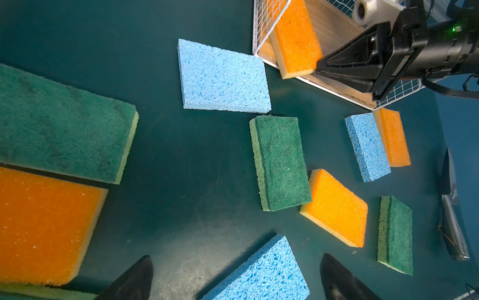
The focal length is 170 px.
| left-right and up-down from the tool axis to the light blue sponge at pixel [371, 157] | Right by 9.8 inches and down by 2.0 inches. |
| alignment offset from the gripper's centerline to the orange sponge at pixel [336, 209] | Right by 5.7 inches and down by 3.3 inches. |
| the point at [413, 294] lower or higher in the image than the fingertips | Lower. |
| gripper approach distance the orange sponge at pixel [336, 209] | 4.9 inches. |
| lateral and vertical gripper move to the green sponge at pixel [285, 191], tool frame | Right by 2.4 inches and down by 1.6 inches. |
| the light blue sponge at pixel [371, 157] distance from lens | 12.2 inches. |
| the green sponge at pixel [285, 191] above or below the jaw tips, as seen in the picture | Above. |
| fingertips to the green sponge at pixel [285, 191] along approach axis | 4.3 inches. |
